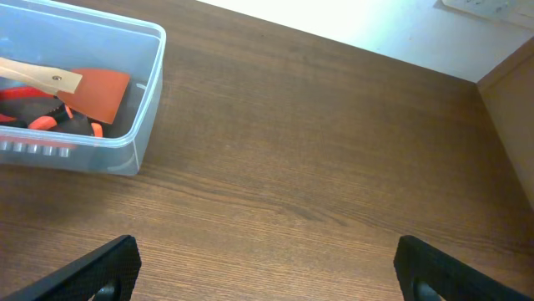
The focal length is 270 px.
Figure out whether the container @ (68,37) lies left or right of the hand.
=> Left
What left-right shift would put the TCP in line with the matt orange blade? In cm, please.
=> Left: 22.8 cm
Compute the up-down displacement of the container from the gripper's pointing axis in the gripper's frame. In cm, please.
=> Up: 5.9 cm
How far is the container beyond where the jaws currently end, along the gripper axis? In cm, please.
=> 31.4 cm
